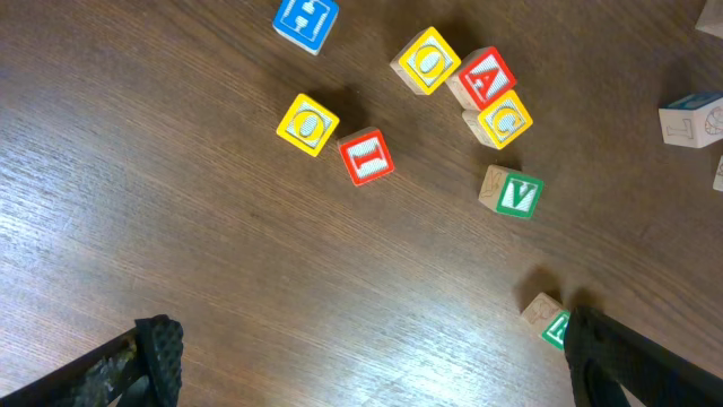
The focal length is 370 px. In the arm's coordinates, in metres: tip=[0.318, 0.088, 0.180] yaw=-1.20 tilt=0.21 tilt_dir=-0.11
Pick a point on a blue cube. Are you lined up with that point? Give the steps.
Blue cube: at (305, 18)
Where the gripper would land: (336, 182)
Gap right in the image ≈ -0.018 m
Gap up in the image ≈ 0.106 m
Image right, in the arm's axes = (cos(yaw), sin(yaw)) = (cos(-1.20), sin(-1.20)) = (0.362, -0.932)
Image up, in the arm's axes = (-sin(yaw), cos(yaw)) = (0.932, 0.362)
Move = gap right · image right + gap up · image up = -0.018 · (0.362, -0.932) + 0.106 · (0.932, 0.362) = (0.092, 0.055) m
Goal = tip + move = (0.318, 0.088) + (0.092, 0.055) = (0.410, 0.143) m
Distance to move = √(0.092² + 0.055²) = 0.107 m
Lined up (within 0.02 m)? 0.107 ≥ 0.02, so no
